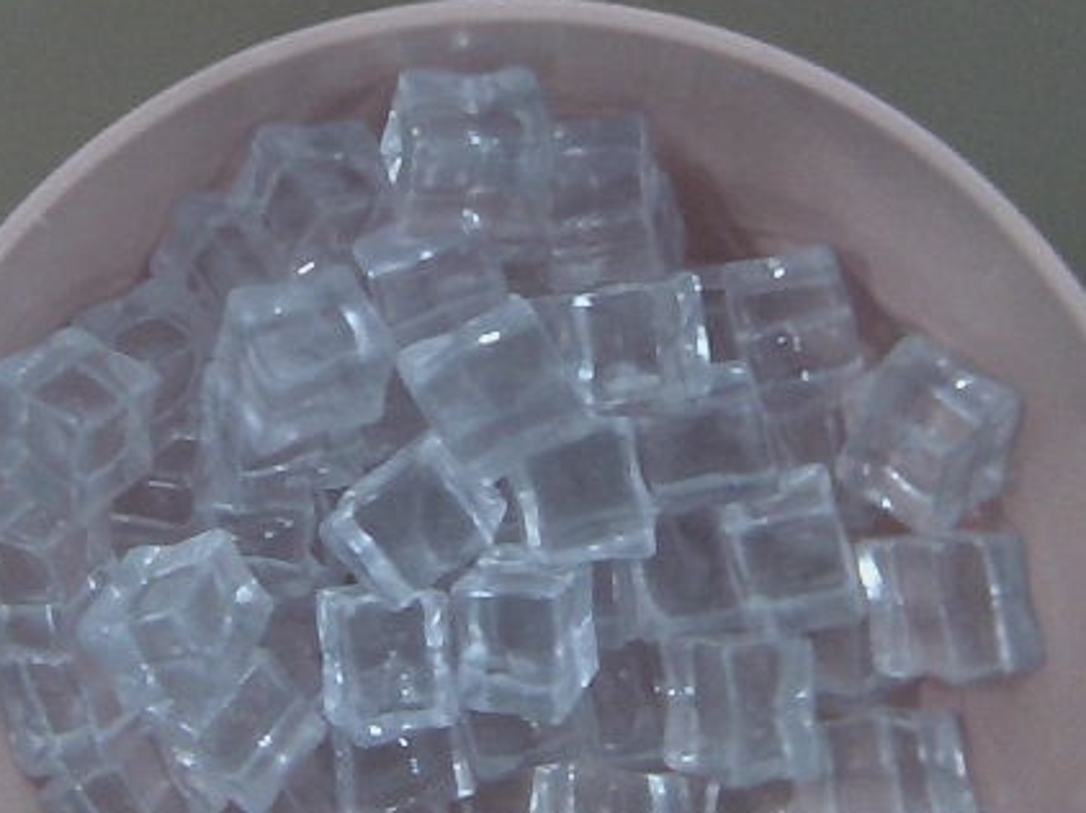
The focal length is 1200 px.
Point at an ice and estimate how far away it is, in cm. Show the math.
Location: (930, 433)
Opposite edges: (860, 397), (1003, 483)
Span in the image = √((1003 − 860)² + (483 − 397)²) = 167 px
Physical span ≈ 2.8 cm
Depth = focal length × physical span ÷ span in the image = 1200 × 2.8 ÷ 167 = 20.1 cm
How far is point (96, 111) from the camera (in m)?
0.275
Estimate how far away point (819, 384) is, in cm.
21.3
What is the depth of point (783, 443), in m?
0.215
